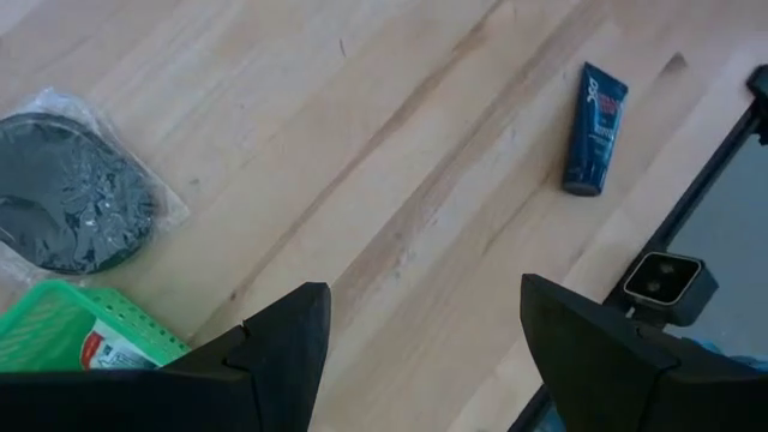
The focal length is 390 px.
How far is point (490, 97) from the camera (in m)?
0.289
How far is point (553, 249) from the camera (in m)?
0.307
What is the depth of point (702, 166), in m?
0.342
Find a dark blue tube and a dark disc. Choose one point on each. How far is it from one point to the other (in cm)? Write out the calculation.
Dark blue tube: at (604, 90), depth ≈ 30.3 cm
Dark disc: at (76, 196), depth ≈ 22.0 cm
Gap across the image ≈ 35.9 cm
Depth gap = 30.3 - 22.0 = 8.3 cm
Straight-line distance = √(gap across the image² + depth gap²) = √(35.9² + 8.3²) = 36.8 cm
